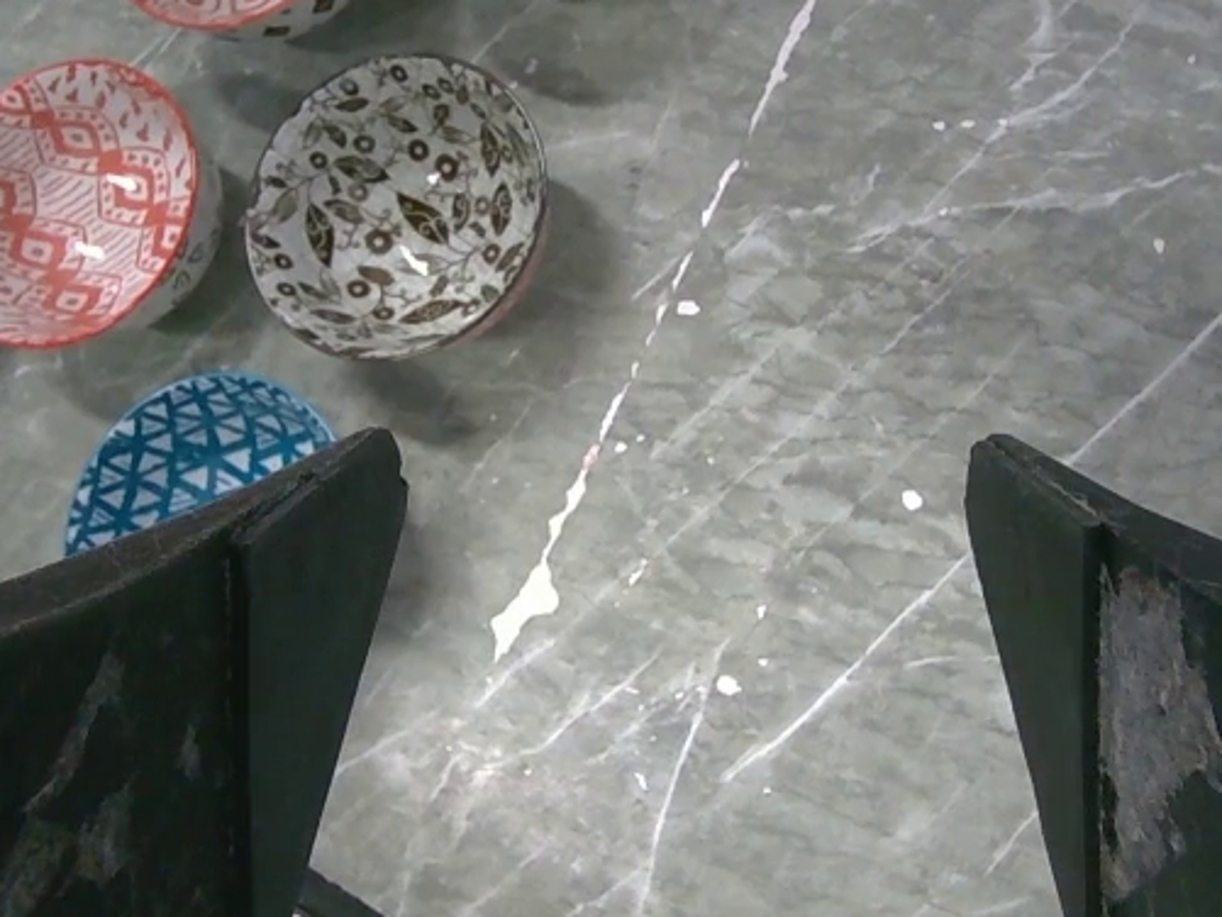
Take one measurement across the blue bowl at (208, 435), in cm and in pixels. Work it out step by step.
Actual size ~ 9.0 cm
Edges: (75, 494), (296, 395)
Apparent size = sqrt((296 - 75)**2 + (494 - 395)**2) = 242 px
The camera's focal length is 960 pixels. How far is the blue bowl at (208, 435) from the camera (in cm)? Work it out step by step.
Depth = focal length * actual size / apparent size = 960 * 9.0 / 242 = 35.7 cm
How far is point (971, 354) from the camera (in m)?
0.36
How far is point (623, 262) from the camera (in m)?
0.39
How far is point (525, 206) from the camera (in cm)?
37.5
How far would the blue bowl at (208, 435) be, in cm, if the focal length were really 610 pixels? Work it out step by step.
Depth = focal length * actual size / apparent size = 610 * 9.0 / 242 = 22.7 cm
